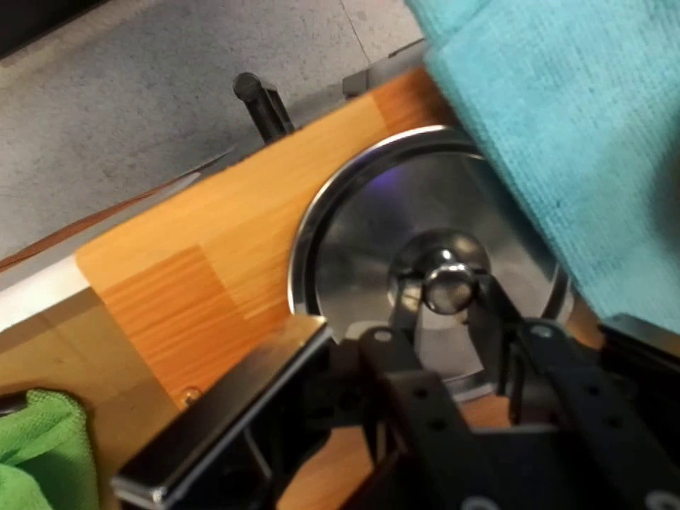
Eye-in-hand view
In camera coordinates, pixel [194, 270] has a depth of 17.2 cm.
Of pixel [368, 200] and pixel [30, 197], the more distant from the viewpoint is pixel [30, 197].
Looking at the teal cloth at [588, 142] and pixel [570, 318], the one further back is pixel [570, 318].
Pixel [445, 271] and the teal cloth at [588, 142] are 5.7 cm apart.
